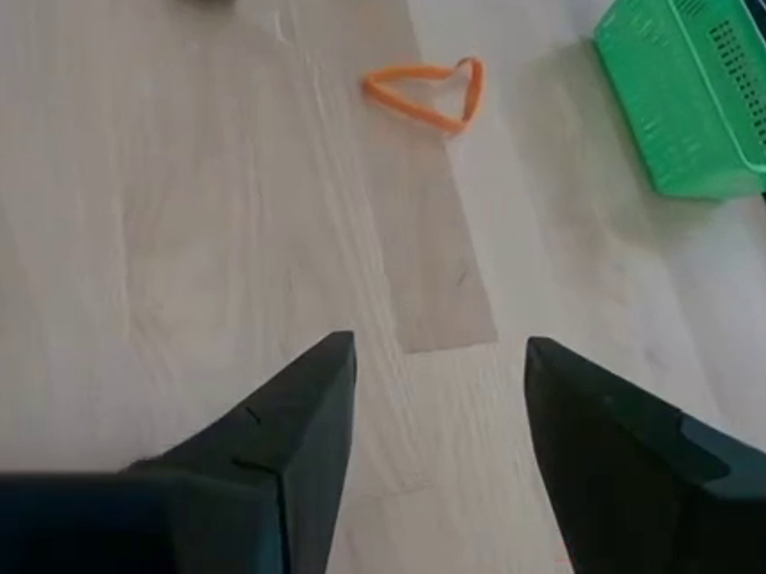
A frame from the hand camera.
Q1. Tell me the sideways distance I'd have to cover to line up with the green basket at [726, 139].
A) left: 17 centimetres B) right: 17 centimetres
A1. B

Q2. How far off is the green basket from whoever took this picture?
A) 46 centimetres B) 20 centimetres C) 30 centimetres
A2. C

